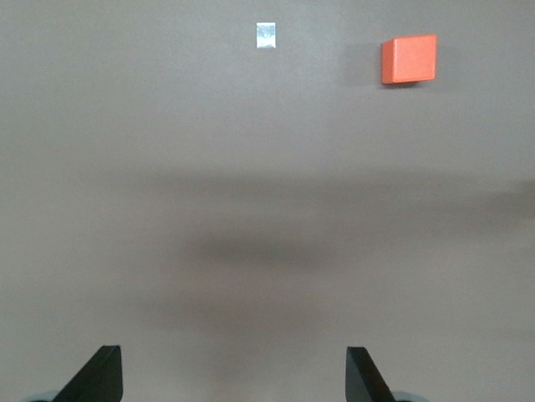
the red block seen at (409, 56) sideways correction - right 186 mm
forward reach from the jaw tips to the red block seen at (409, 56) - 298 mm
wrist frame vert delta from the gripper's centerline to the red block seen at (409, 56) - up 217 mm
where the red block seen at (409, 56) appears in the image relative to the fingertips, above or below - above
